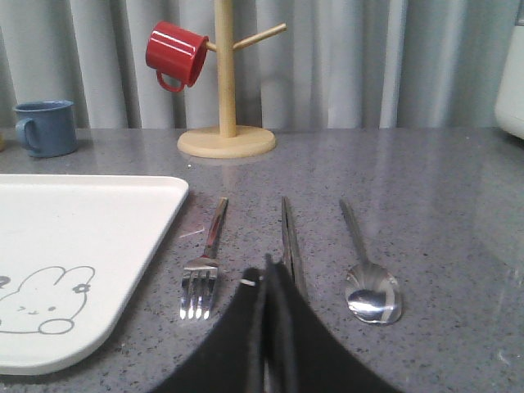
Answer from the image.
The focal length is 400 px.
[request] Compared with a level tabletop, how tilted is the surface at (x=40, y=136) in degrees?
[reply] 88
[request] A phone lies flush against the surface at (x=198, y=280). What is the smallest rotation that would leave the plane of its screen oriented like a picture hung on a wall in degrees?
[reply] 72
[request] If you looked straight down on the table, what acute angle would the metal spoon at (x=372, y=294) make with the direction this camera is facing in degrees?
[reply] 8
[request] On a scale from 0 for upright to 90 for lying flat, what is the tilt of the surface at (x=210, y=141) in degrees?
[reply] 89
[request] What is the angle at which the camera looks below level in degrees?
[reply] 24
